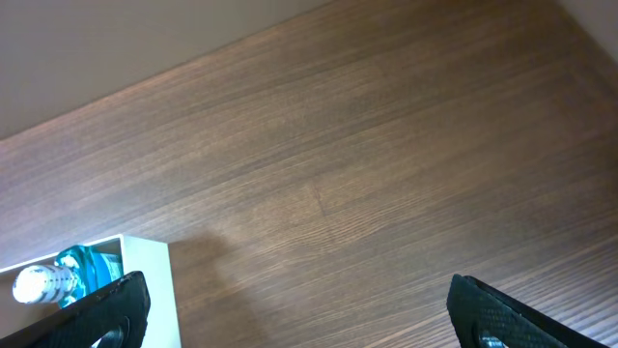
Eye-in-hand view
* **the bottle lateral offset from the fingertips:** Left: 22.0 centimeters
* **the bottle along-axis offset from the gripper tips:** 16.9 centimeters
